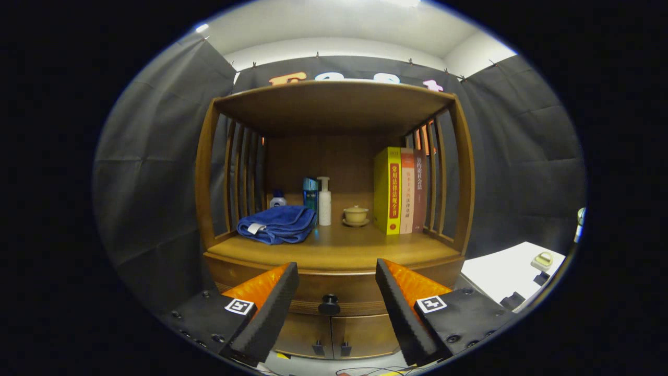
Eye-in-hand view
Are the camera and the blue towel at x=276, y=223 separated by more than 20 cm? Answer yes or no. yes
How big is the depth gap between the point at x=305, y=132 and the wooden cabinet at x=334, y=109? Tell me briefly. By about 18.5 cm.
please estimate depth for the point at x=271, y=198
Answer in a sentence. The depth is 65.3 cm.
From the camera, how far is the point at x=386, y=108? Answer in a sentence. That's 39.7 cm.
